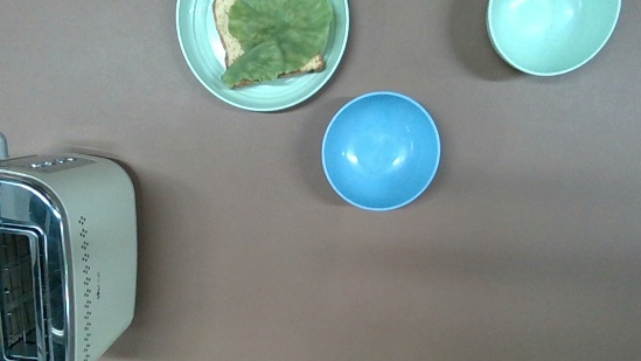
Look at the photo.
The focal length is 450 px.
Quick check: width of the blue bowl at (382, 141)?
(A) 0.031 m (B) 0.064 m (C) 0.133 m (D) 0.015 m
(C) 0.133 m
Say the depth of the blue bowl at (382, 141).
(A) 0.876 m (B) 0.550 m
(B) 0.550 m
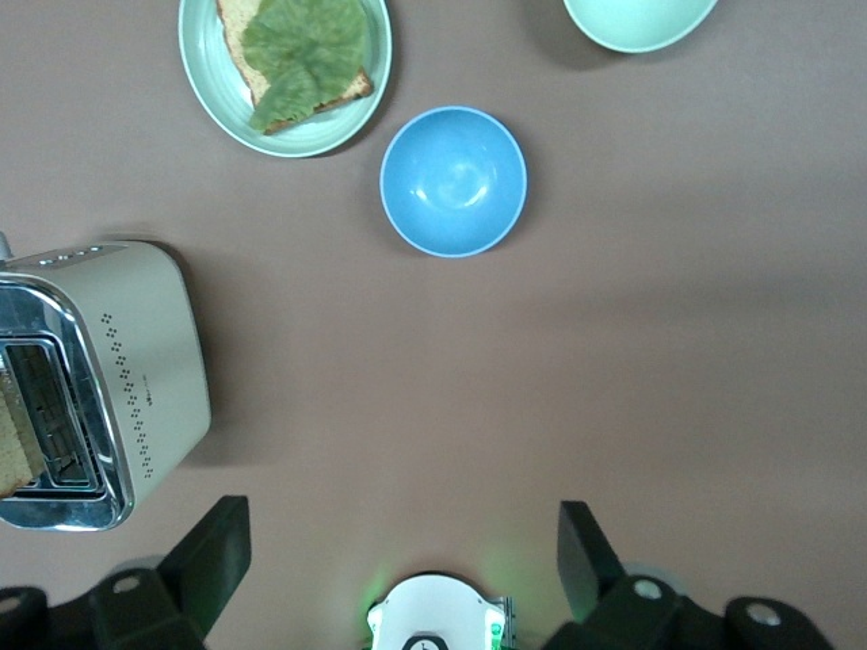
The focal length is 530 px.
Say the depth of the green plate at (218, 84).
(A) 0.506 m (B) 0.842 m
(A) 0.506 m
